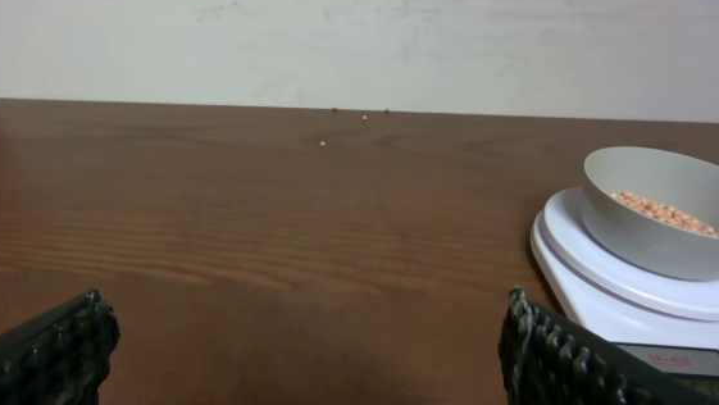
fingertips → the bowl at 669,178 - 37.6 cm
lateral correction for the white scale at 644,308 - right
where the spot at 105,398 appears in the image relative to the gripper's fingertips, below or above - below
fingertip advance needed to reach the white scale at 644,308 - 13.6 cm
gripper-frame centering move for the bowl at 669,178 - 28.9 cm to the right, 7.7 cm down
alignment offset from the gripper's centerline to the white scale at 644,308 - 22.0 cm to the right, 12.7 cm down
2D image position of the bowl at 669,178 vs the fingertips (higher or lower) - higher
